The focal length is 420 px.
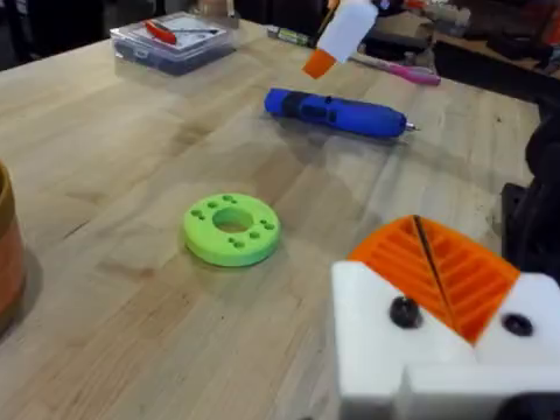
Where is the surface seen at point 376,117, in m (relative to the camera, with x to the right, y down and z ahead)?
(0.137, -0.131, 0.595)

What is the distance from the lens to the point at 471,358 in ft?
0.32

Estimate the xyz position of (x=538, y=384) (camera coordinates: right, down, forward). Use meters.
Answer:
(0.051, 0.034, 0.080)

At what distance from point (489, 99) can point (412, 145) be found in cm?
32.5

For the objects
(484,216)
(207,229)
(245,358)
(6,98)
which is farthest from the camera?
(6,98)

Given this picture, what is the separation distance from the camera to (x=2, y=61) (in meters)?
2.61

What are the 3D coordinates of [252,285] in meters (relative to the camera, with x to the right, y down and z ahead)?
(-0.023, 0.065, 0.371)

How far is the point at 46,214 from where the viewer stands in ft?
1.35

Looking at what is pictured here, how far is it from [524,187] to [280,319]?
423 mm

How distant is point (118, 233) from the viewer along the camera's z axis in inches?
15.81

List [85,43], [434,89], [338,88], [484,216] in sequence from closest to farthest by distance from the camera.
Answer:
[484,216] < [338,88] < [434,89] < [85,43]

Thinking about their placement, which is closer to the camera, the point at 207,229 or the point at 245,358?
the point at 245,358

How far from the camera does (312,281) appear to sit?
0.38 metres

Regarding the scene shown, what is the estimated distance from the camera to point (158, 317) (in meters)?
0.33

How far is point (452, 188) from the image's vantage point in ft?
1.78

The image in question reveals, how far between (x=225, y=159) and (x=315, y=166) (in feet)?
0.37

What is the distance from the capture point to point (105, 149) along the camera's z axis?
0.51 m

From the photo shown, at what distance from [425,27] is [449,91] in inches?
35.46

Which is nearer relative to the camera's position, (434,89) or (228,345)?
(228,345)

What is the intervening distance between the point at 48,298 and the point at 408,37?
1.45 meters

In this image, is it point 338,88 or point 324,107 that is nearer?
point 324,107

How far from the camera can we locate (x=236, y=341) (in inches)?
12.78

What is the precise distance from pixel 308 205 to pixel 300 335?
173 mm
